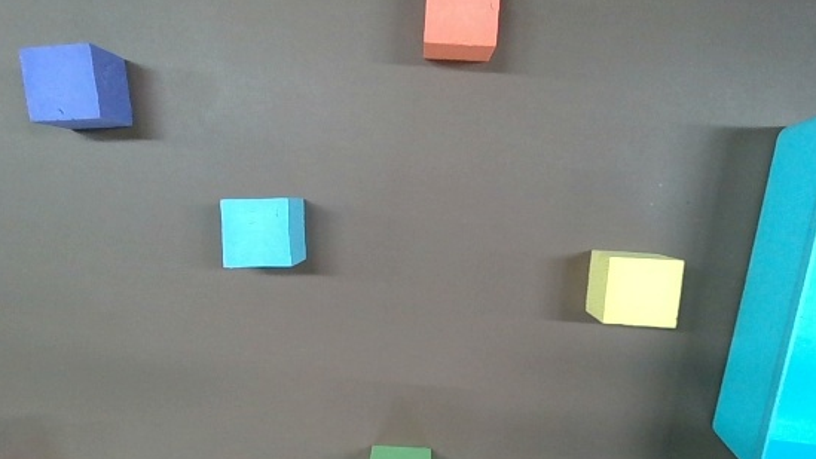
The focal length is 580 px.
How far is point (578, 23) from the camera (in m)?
0.515
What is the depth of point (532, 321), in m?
0.565
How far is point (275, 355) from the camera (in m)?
0.582
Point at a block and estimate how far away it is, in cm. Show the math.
Position in the image: (462, 2)
Edges: (425, 10), (497, 14)
Apparent size = sqrt((497 - 425)^2 + (14 - 10)^2) = 72 px
True size: about 5.9 cm
Distance from the camera = focal length * true size / apparent size = 580 * 5.9 / 72 = 47.5 cm
